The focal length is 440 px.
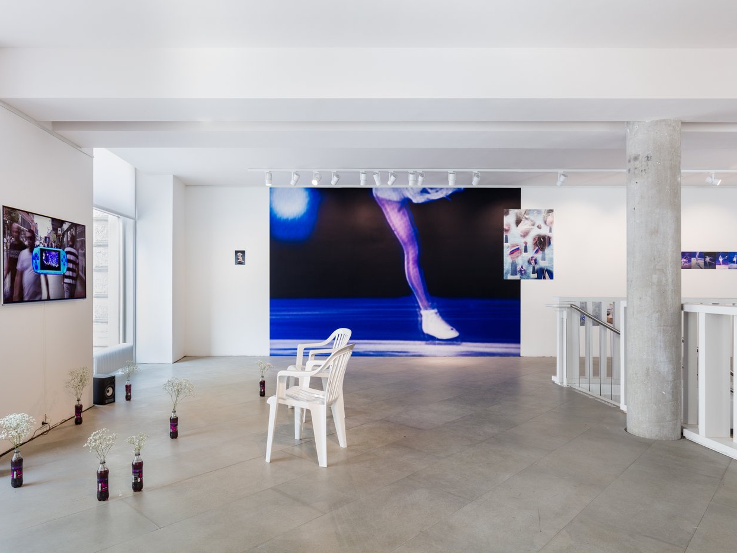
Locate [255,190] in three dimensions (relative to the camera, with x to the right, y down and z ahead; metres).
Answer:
(-2.22, -1.68, 8.56)

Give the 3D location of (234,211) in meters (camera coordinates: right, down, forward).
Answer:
(-2.62, -1.26, 8.54)

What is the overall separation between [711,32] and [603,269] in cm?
570

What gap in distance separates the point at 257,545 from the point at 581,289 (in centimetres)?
799

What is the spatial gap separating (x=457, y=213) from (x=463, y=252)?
78cm

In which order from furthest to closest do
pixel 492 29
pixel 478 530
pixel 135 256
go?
pixel 135 256 → pixel 492 29 → pixel 478 530

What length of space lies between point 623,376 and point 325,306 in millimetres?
5171

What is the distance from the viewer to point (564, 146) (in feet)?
17.5

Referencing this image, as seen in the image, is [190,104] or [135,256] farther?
[135,256]

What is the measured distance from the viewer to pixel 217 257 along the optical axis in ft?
27.8

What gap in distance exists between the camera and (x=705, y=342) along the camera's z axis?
411 centimetres

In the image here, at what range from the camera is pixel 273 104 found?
3.86 metres

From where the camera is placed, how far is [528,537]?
2540mm

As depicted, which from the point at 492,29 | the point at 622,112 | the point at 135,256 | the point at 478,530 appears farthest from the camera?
the point at 135,256

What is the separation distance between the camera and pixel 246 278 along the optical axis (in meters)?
8.53

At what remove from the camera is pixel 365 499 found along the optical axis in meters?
2.93

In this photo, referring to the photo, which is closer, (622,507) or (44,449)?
(622,507)

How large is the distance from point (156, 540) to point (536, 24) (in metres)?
4.34

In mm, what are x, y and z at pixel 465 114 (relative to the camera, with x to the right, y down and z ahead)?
(911, -1532, 4225)

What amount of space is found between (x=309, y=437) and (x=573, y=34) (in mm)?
4136

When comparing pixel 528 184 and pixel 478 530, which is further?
pixel 528 184

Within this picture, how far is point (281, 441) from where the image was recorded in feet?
13.2

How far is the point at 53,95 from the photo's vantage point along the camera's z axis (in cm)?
363
